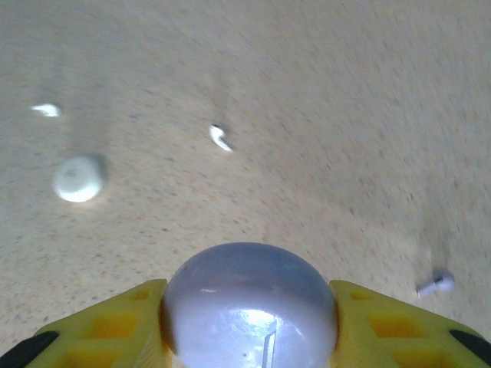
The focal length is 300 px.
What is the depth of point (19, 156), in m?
0.335
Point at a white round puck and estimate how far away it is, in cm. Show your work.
Position in the image: (79, 178)
Edge pixels: (54, 178), (103, 178)
Size in the image = 103 - 54 = 49 px
Actual size ≈ 4.7 cm
Distance from the camera = focal length × actual size / size in the image = 300 × 4.7 / 49 = 28.8 cm
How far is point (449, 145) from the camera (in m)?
0.297
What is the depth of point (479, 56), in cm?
32.3
